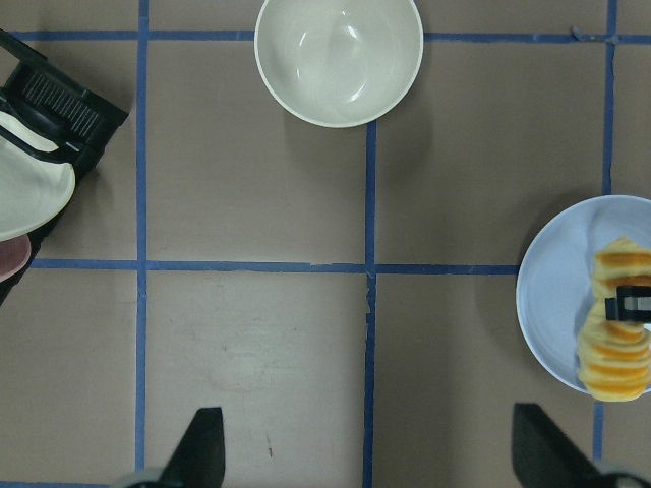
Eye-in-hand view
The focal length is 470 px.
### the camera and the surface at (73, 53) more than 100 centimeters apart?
no

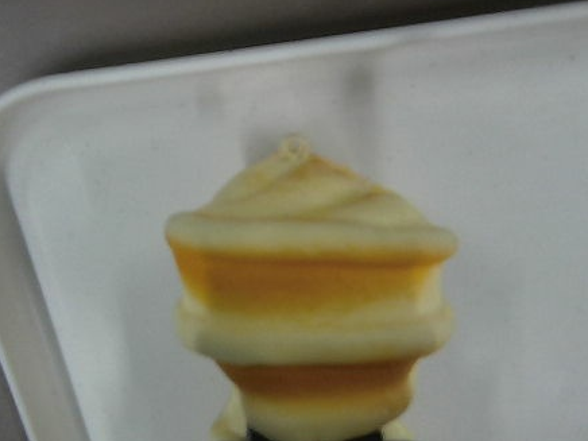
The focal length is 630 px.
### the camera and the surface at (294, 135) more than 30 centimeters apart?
no

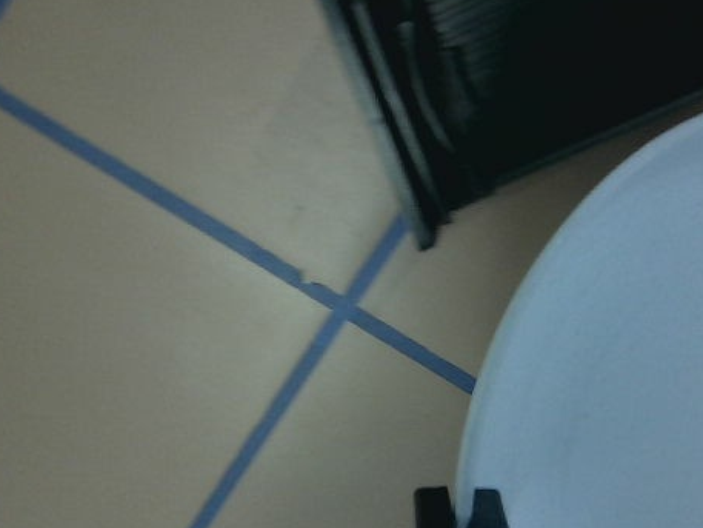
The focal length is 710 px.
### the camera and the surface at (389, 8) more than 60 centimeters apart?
no

